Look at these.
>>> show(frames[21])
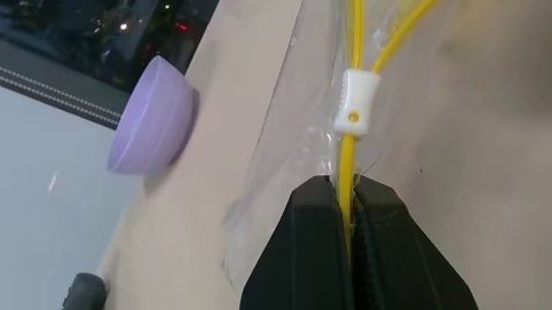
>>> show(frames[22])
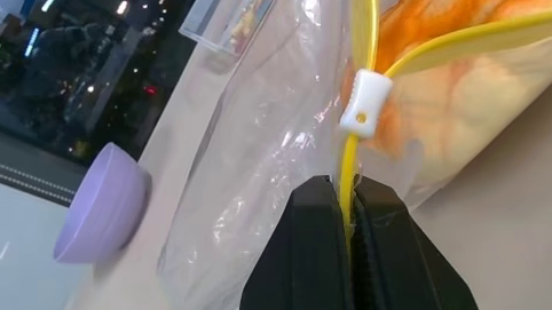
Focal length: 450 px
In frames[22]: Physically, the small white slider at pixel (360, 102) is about 1.2 centimetres in length.
